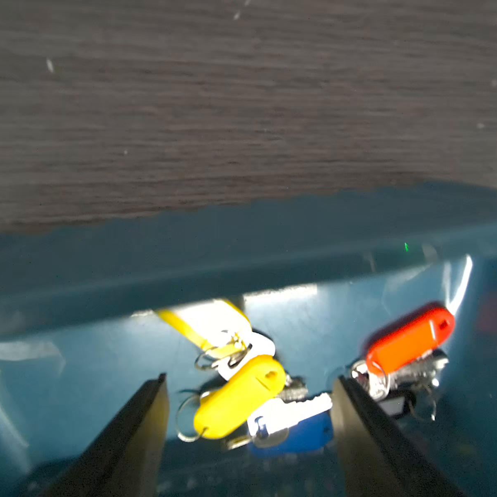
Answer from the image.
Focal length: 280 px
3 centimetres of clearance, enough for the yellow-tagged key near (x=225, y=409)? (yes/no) yes
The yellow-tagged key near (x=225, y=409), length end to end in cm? 4.8 centimetres
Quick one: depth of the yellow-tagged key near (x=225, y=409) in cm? 12.4 centimetres
